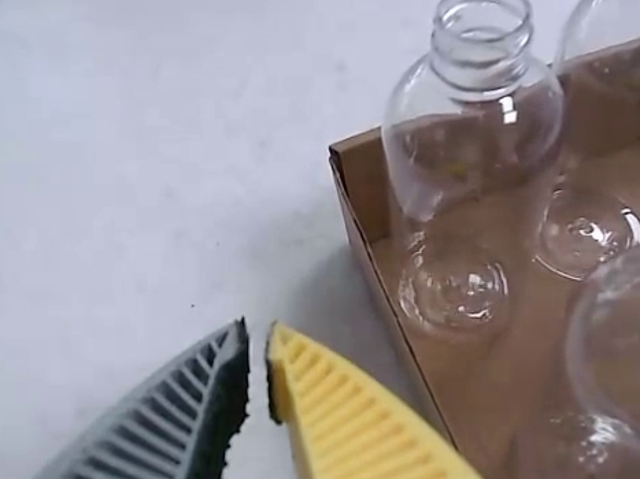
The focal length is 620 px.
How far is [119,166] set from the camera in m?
0.29

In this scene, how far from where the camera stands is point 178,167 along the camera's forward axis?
28.0 cm

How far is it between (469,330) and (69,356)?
0.15 meters

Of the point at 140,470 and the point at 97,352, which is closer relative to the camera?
the point at 140,470

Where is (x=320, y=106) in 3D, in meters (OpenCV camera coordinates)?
(0.000, -0.063, 0.288)

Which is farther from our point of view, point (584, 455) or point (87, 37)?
point (87, 37)

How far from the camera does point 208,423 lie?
0.325ft

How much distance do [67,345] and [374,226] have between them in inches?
5.00

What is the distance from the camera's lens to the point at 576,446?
0.19 meters

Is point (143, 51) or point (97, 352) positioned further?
point (143, 51)

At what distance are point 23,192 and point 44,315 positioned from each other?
0.07m

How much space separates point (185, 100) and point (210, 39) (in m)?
0.04

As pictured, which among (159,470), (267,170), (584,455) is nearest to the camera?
(159,470)

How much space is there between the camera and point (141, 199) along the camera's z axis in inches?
10.75

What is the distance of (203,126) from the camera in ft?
0.96

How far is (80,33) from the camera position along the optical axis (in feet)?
1.14

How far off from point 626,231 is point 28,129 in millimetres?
275

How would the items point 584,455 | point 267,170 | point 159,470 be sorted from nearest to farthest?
point 159,470 → point 584,455 → point 267,170

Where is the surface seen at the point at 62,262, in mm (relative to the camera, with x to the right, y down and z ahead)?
(-110, 10, 259)

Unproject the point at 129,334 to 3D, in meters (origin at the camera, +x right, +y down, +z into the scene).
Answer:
(-0.074, 0.037, 0.237)

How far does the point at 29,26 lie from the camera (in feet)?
1.18

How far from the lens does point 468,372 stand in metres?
0.21

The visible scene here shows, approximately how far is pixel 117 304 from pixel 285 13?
0.595 ft
